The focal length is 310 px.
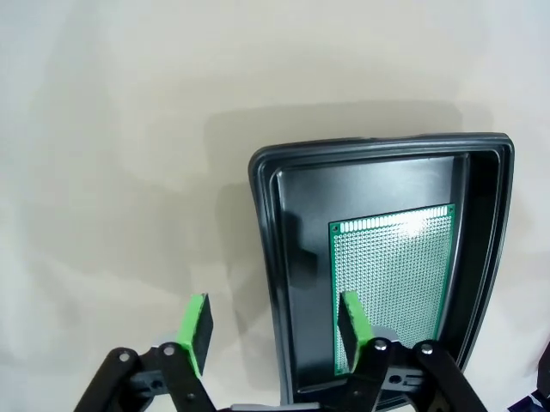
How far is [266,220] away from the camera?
124 mm

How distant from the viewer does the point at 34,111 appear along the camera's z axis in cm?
12.6

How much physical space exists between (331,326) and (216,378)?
0.090 metres

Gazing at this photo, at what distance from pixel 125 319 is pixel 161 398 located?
8.5cm

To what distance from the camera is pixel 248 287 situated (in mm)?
171

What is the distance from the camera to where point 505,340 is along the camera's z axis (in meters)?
0.225

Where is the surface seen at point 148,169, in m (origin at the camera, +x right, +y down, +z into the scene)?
(-0.063, -0.020, 0.144)

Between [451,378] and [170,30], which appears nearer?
[451,378]

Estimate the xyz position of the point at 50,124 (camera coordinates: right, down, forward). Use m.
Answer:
(-0.120, -0.046, 0.130)

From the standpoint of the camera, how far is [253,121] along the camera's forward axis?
0.142m

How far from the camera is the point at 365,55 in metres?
0.136

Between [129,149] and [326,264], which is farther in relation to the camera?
[326,264]

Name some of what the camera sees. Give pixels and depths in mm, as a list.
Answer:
- board [396, 275]: 178 mm

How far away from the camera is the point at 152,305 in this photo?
6.69 inches

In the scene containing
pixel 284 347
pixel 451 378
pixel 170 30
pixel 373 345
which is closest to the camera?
pixel 451 378

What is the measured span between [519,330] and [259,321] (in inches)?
10.38

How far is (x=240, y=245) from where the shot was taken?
162mm

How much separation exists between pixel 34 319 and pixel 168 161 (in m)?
0.163
